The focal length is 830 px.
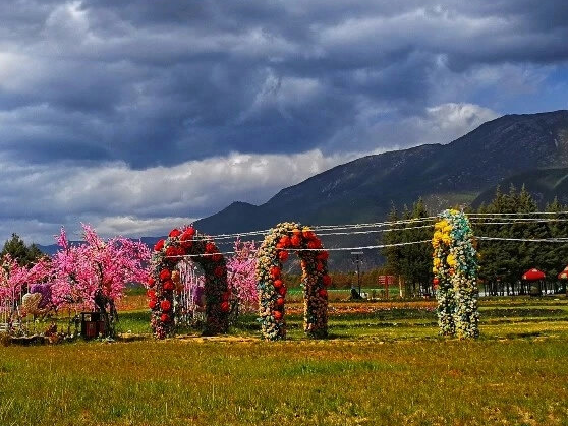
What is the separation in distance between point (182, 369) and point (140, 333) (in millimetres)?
22495

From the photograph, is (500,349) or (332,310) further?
(332,310)

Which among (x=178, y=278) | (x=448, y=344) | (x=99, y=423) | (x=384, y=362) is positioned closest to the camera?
(x=99, y=423)

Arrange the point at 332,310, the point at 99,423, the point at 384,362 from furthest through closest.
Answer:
the point at 332,310
the point at 384,362
the point at 99,423

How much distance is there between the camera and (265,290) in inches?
1483

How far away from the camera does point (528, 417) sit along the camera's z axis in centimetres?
1612

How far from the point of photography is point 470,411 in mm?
16238

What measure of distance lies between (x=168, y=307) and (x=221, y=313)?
2.89 m

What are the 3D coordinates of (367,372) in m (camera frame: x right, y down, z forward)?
(2.12, 4.19, 22.45)

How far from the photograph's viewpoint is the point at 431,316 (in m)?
49.8

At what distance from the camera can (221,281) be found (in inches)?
1703

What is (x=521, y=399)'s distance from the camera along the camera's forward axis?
704 inches

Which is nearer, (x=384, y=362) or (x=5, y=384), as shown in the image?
(x=5, y=384)

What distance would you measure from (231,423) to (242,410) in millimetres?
1406

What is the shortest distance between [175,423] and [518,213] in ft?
219

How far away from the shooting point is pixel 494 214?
72.2m

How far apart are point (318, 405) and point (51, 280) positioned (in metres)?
36.9

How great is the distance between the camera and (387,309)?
57632mm

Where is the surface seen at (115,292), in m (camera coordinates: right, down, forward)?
(-9.51, 4.51, 45.98)

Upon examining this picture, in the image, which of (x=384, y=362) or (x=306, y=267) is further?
(x=306, y=267)

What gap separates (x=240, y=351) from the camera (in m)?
30.7

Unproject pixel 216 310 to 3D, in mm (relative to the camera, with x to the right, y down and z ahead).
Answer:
(-3560, 5056, 42836)

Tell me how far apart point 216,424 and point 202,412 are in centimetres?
129
